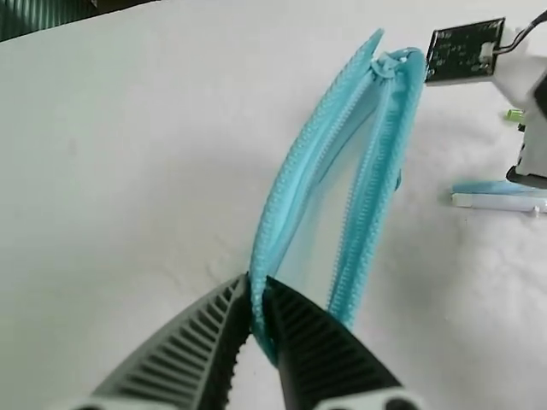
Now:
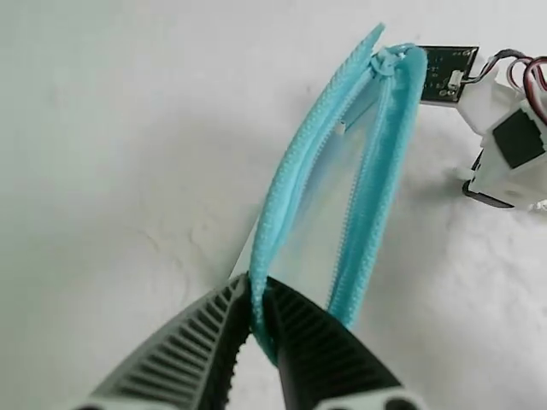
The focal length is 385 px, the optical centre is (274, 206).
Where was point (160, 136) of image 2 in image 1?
[178, 178]
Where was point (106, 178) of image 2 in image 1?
[131, 221]
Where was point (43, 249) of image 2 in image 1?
[77, 292]
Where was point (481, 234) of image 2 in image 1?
[491, 243]
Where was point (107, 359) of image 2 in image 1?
hidden
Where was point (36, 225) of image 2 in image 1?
[70, 271]
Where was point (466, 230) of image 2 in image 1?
[476, 240]
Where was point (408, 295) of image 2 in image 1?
[426, 308]
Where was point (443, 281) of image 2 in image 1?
[459, 292]
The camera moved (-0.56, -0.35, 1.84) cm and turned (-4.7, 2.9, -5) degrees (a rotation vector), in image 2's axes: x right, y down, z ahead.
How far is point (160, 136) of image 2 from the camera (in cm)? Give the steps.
Same point in image 1: (178, 178)
Lens distortion: small
With the camera's turn undone = (178, 178) rotated by (4.7, -2.9, 5) degrees = (160, 136)
Shift in x = 160 - 160 = 0 px, too small to triangulate
Depth by eye ~ 34.4 cm
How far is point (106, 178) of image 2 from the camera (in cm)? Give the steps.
Same point in image 1: (131, 221)
Lens distortion: small
With the camera's turn undone = (131, 221) rotated by (4.7, -2.9, 5) degrees = (109, 176)
Shift in x = 109 - 106 = 3 px, too small to triangulate
Depth by eye ~ 33.9 cm
